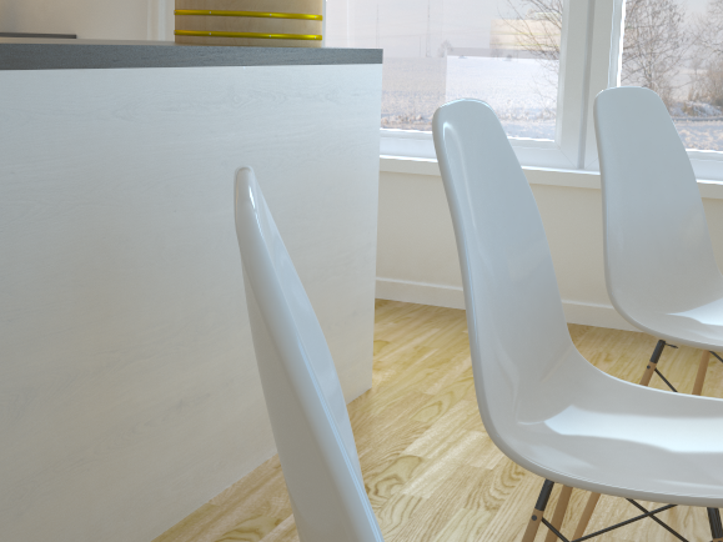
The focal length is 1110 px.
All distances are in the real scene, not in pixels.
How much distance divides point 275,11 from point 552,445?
1.55 meters

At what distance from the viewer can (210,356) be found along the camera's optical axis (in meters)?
2.30

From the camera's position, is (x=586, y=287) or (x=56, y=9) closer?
(x=586, y=287)

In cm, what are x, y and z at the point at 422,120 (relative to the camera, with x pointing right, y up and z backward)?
(23, 57, -414)

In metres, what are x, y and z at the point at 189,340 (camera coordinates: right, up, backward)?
(-0.34, -0.14, -2.22)

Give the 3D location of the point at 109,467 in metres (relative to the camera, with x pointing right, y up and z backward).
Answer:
(-0.45, -0.35, -2.02)

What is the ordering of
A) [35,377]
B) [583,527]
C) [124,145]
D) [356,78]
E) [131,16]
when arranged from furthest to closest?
[131,16] → [356,78] → [583,527] → [124,145] → [35,377]

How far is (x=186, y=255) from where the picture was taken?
7.14ft

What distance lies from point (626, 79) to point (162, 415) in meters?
2.30

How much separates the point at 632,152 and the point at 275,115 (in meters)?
0.78

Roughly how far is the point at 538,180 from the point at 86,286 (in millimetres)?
2265

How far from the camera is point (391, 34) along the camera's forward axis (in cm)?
413

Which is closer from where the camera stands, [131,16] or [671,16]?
[671,16]

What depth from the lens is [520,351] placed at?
156cm

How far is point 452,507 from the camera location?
2.36m

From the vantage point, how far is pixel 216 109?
2216mm

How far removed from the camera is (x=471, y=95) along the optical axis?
404 centimetres

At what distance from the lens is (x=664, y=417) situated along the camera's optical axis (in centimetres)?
158

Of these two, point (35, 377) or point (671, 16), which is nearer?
point (35, 377)

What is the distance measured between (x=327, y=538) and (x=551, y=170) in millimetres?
3421

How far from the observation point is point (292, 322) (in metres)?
0.49

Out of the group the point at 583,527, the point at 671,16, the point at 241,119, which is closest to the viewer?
the point at 583,527

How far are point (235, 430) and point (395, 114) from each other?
2.02 m
